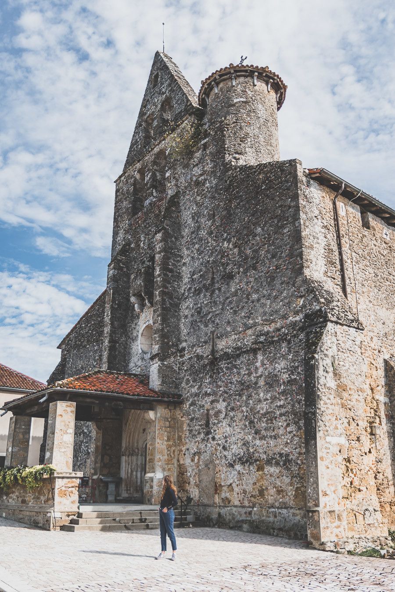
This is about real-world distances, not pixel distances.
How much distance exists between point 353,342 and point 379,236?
16.4 feet

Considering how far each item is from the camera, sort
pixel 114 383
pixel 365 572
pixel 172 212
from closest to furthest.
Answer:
pixel 365 572, pixel 114 383, pixel 172 212

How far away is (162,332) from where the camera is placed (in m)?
15.8

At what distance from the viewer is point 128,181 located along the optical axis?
70.7 feet

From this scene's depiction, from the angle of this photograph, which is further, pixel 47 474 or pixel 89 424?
pixel 89 424

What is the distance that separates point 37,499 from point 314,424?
7.04 metres

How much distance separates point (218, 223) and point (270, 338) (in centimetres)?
461

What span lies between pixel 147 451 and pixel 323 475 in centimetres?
680

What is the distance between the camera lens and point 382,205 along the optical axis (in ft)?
48.9

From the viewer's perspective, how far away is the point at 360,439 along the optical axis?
11.1 metres

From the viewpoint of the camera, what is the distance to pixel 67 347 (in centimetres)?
2419

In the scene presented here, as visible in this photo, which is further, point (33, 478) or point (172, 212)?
point (172, 212)

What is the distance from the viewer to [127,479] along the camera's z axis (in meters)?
16.7

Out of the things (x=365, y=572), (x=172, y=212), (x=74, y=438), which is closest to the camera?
(x=365, y=572)

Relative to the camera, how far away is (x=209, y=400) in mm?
13977

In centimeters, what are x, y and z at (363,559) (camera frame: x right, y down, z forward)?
(289, 459, 877)

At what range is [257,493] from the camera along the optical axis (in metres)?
11.7

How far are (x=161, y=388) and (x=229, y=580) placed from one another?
28.9 ft

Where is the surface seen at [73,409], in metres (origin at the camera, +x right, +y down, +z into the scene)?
(-3.13, 2.89, 12.76)

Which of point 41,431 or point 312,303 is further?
point 41,431

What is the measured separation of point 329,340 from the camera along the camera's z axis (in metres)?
11.0

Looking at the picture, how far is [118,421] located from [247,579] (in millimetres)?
11583

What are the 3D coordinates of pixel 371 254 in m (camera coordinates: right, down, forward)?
(5.01, -1.20, 14.52)
